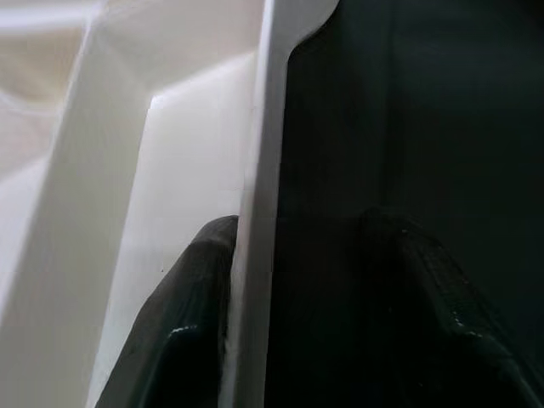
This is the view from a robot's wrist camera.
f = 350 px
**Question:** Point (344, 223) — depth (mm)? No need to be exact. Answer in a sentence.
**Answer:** Point (344, 223) sits 103 mm from the camera.

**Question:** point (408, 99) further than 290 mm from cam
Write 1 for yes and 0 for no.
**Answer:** 0

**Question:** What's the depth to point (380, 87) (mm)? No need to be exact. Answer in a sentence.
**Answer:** The image puts point (380, 87) at a depth of 124 mm.

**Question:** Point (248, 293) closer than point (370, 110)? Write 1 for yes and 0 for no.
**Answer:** 1

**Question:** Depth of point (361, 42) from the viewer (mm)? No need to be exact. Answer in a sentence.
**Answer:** The distance from the camera to point (361, 42) is 131 mm.

